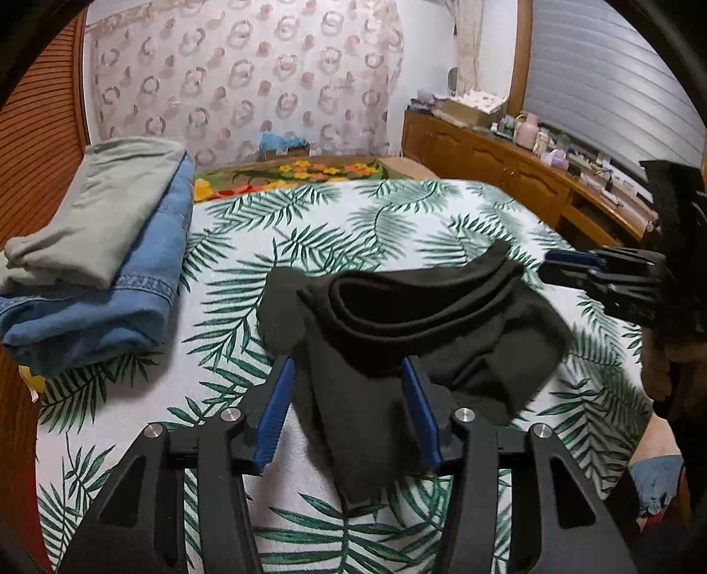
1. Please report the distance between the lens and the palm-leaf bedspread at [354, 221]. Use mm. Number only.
303
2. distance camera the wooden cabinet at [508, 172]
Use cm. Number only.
121.2
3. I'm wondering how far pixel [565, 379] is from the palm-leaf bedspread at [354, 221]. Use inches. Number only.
10.6
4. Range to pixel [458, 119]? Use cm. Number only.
144.9
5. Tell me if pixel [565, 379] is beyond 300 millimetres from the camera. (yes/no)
no
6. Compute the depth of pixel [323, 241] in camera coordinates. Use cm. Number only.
27.2
